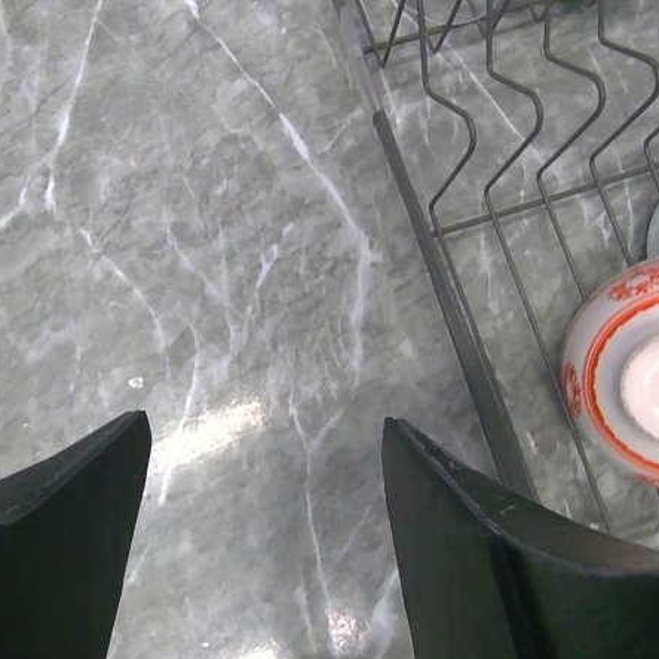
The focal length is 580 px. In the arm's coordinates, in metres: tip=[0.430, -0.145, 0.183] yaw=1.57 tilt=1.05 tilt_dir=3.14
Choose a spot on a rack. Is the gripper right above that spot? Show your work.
Rack: at (542, 119)
Where the gripper would land: (280, 444)
Gap right in the image ≈ 0.145 m
Gap up in the image ≈ 0.180 m
Image right, in the arm's axes = (cos(yaw), sin(yaw)) = (cos(1.57), sin(1.57)) = (0.001, 1.000)
Image up, in the arm's axes = (-sin(yaw), cos(yaw)) = (-1.000, 0.001)
Move = gap right * image right + gap up * image up = 0.145 * (0.001, 1.000) + 0.180 * (-1.000, 0.001) = (-0.180, 0.145) m
Goal = tip + move = (0.430, -0.145) + (-0.180, 0.145) = (0.250, 0.000) m
Length of the move = sqrt((-0.180)^2 + 0.145^2) = 0.231 m
Lined up (within 0.02 m)? 0.231 >= 0.02, so no
